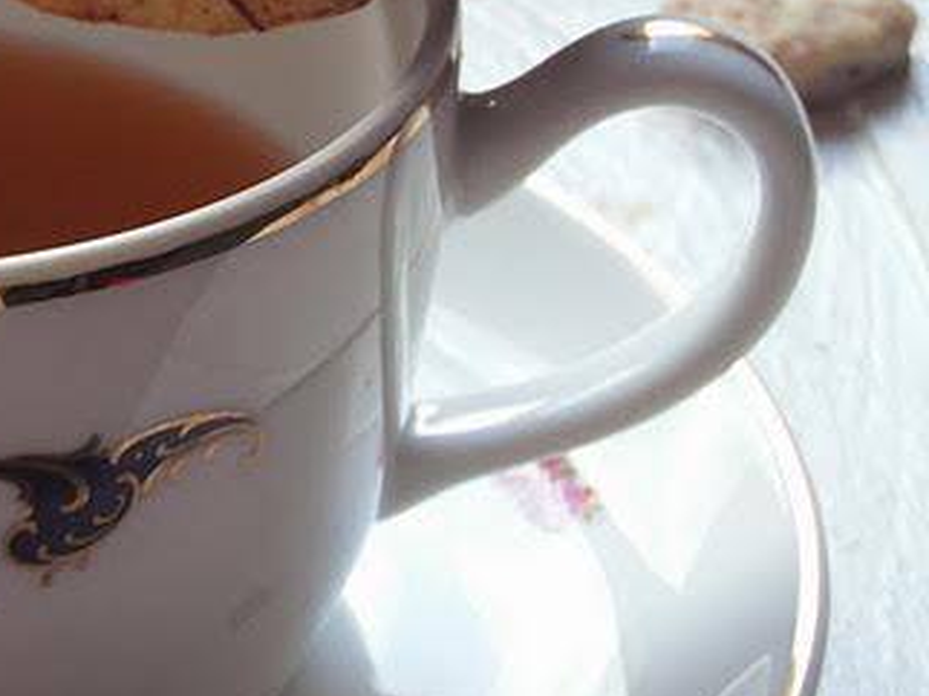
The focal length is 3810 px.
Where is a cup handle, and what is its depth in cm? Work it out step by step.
Location: (667, 336)
Edge pixels: (396, 509), (731, 41)
Size in pixels = sqrt((731 - 396)**2 + (509 - 41)**2) = 576 px
True size ~ 4.3 cm
Distance = focal length * true size / size in pixels = 3810 * 4.3 / 576 = 28.4 cm
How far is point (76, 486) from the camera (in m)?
0.255
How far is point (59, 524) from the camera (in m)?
0.256
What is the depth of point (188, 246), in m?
0.250
